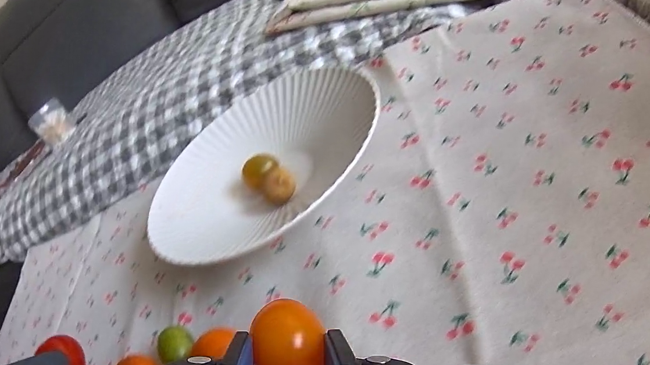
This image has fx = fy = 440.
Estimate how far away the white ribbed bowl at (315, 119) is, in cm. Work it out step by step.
Physical span ≈ 21.0 cm
Edge pixels: (155, 252), (369, 80)
Span in the image = √((369 − 155)² + (252 − 80)²) = 275 px
Depth = focal length × physical span / span in the image = 440 × 21.0 / 275 = 33.6 cm
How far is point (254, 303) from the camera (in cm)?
29.0
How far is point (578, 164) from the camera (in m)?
0.207
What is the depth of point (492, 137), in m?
0.262
